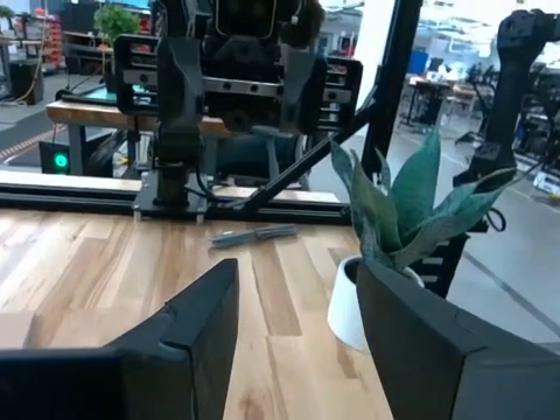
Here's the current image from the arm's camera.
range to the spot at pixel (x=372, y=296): 94 millimetres
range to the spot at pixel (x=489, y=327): 69 millimetres
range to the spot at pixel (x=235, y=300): 94 millimetres
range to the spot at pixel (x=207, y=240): 621 millimetres
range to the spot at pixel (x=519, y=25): 659 millimetres
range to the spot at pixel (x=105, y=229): 615 millimetres
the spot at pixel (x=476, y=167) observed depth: 739 millimetres
